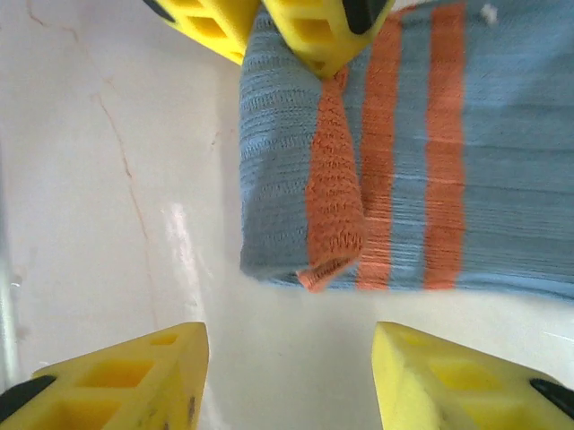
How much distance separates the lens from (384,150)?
113 millimetres

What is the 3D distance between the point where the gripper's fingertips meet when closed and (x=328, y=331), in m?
0.024

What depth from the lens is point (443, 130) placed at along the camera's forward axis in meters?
0.112

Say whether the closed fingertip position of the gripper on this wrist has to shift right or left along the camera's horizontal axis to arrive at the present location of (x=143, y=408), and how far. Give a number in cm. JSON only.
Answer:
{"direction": "left", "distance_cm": 2.4}

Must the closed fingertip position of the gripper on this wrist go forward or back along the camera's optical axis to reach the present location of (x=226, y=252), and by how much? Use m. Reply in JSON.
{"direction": "forward", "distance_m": 0.029}

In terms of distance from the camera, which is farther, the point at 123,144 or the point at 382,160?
the point at 123,144

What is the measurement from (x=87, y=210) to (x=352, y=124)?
0.102m

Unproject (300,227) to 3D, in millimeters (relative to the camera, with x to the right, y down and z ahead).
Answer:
(4, 3, 84)

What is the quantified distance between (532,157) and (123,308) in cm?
14.3

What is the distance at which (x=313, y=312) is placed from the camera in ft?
0.378

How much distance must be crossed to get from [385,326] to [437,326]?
33 millimetres

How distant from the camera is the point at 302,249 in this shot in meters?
0.083

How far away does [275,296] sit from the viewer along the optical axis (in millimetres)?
118

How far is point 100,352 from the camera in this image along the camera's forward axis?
0.074 m

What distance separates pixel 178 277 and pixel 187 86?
7.2 cm

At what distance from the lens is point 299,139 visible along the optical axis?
0.296 ft

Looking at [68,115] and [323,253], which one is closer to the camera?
[323,253]

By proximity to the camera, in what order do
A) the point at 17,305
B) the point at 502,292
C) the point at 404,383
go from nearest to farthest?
1. the point at 404,383
2. the point at 502,292
3. the point at 17,305

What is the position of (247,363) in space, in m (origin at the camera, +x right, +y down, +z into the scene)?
(-0.012, 0.049, 0.116)

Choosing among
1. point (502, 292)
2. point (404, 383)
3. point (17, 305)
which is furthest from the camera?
point (17, 305)

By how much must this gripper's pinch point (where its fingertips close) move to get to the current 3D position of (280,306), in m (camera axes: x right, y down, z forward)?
(-0.003, -0.003, 0.023)

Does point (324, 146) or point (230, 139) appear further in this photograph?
point (230, 139)

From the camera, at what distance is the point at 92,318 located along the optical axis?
0.127 metres

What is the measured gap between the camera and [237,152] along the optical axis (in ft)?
0.417

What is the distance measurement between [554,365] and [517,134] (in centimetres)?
7.0

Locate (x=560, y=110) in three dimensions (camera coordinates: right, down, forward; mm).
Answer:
(83, -31, 105)

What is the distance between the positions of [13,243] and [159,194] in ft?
0.206
